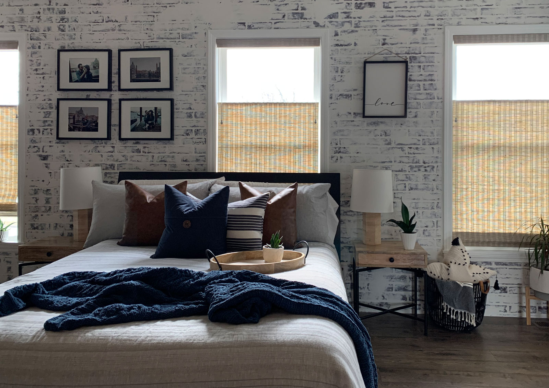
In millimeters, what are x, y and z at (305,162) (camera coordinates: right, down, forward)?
(279, -286, 3680)

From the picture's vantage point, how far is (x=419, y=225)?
3559mm

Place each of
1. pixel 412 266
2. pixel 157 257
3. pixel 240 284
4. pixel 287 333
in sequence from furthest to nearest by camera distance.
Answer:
pixel 412 266 > pixel 157 257 > pixel 240 284 > pixel 287 333

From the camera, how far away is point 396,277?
3.58 m

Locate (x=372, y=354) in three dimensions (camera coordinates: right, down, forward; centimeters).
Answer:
(39, 65, 165)

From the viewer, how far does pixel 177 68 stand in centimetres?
368

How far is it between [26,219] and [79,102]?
1191 mm

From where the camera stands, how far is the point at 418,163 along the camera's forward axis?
3549 mm

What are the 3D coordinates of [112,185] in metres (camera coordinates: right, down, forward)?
(-1.28, -0.06, 3.22)

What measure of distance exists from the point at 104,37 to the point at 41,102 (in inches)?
33.4

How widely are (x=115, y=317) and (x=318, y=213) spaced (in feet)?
6.16

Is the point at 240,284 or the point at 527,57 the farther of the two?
the point at 527,57

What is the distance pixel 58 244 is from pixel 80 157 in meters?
0.91

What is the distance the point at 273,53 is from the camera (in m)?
3.74

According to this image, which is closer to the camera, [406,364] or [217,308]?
[217,308]

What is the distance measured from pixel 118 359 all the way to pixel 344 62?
304 cm

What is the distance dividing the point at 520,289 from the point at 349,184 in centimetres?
169

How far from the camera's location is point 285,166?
12.1 ft

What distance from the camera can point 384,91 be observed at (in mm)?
3535

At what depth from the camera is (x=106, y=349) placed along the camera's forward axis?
131 cm

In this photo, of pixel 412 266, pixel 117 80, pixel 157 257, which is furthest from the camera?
pixel 117 80

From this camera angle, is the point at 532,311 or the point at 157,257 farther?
the point at 532,311

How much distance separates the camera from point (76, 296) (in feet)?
5.61
